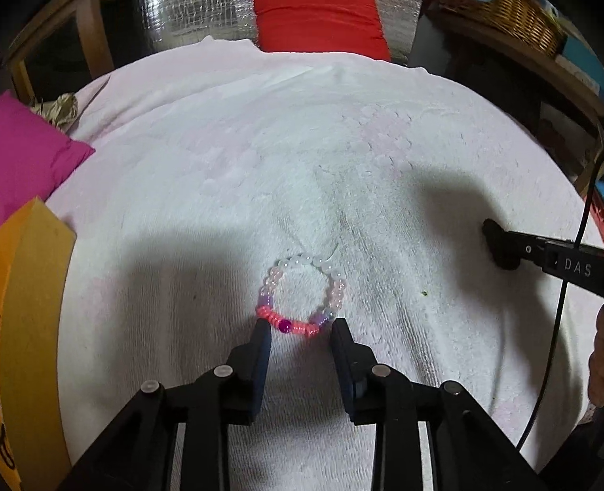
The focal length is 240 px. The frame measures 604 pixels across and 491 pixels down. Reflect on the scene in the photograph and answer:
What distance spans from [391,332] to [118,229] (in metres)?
0.21

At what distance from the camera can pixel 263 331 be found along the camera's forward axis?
10.9 centimetres

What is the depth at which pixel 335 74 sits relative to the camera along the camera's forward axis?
35.6 centimetres

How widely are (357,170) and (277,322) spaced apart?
141mm

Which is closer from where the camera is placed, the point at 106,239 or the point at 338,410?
the point at 338,410

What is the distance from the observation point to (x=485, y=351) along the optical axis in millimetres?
112

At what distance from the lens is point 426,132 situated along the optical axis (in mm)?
239

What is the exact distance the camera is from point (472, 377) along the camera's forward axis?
10.4cm

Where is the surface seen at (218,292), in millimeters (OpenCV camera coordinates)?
(-49, 27, 136)

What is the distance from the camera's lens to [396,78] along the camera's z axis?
1.248 feet

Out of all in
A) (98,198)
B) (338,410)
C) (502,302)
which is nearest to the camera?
(338,410)

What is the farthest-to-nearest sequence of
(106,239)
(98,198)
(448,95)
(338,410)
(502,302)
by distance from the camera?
(448,95) > (98,198) > (106,239) > (502,302) > (338,410)

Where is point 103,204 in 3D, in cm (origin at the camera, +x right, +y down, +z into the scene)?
(-19.4, -4.5, 17.8)

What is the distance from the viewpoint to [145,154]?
0.22 meters

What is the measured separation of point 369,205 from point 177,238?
141mm

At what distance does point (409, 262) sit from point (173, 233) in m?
0.16

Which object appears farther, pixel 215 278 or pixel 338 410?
pixel 215 278

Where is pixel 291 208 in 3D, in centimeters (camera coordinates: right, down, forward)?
(-0.8, -2.7, 17.5)

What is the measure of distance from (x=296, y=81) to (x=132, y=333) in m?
0.39

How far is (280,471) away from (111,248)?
19.2 cm

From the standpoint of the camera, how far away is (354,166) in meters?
0.20

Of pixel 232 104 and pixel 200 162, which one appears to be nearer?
pixel 200 162

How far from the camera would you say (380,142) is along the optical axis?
220 millimetres
